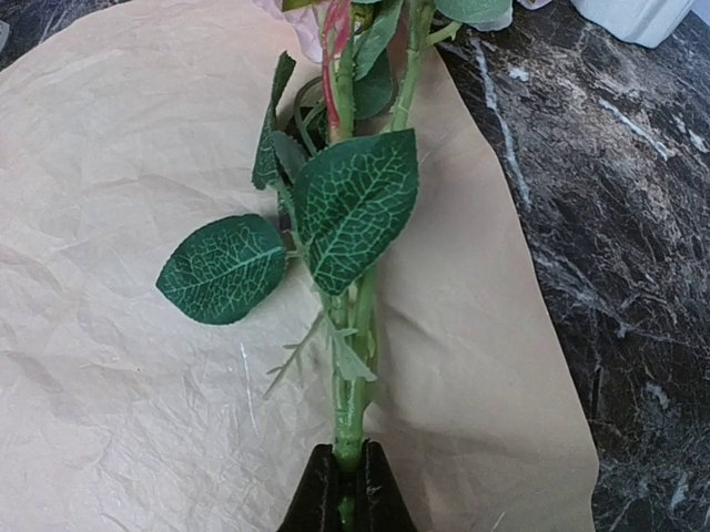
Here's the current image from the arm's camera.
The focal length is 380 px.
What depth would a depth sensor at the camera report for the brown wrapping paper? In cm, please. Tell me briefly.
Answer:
Measured from the camera, the brown wrapping paper is 12.4 cm away.
